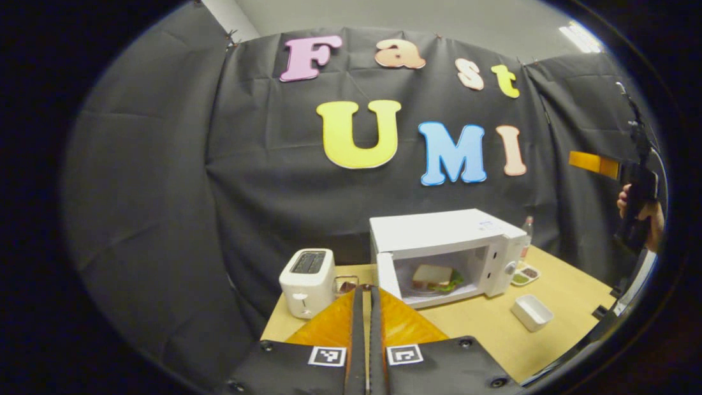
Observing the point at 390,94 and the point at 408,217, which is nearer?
the point at 408,217

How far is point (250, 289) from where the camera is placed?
0.85 m

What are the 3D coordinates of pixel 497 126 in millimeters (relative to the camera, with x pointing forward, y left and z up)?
(842, -794, 450)

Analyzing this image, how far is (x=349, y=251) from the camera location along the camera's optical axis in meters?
0.86

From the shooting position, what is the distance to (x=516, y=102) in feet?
2.68

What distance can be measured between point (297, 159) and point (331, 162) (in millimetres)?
139

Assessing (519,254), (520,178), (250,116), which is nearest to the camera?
(519,254)

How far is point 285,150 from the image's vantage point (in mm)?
787

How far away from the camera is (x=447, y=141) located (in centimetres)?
84.8

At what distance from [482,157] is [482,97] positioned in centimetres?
40.2

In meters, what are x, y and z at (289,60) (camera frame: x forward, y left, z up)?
(0.752, 0.316, 0.762)

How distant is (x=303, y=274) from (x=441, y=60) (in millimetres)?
1262

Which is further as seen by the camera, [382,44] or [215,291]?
[382,44]

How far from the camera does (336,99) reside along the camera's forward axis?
802mm

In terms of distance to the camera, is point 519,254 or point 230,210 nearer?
point 519,254

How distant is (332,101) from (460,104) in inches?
24.86

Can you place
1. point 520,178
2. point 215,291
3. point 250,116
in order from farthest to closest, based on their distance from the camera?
1. point 520,178
2. point 250,116
3. point 215,291

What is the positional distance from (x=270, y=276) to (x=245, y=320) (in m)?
0.34

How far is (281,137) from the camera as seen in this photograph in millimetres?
783

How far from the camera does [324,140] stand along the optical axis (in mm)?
802

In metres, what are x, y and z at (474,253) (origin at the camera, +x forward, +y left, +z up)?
(0.567, -0.410, -0.212)

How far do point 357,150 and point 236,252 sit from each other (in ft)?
2.47

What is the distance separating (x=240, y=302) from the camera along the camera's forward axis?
80.8 cm
